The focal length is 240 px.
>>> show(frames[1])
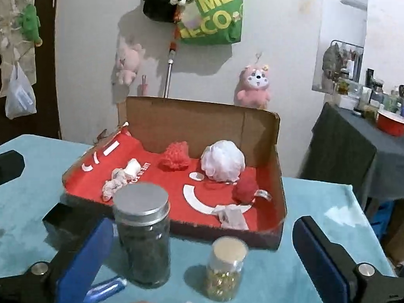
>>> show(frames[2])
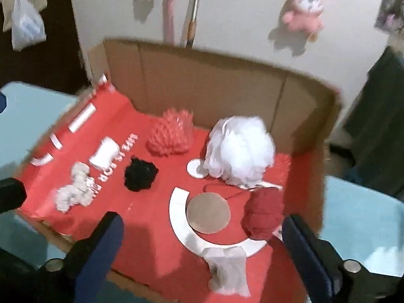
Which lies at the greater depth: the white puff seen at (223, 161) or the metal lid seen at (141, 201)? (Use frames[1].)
the white puff
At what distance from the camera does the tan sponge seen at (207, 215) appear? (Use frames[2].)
28.3 centimeters
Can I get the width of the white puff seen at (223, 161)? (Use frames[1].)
9.3 centimeters
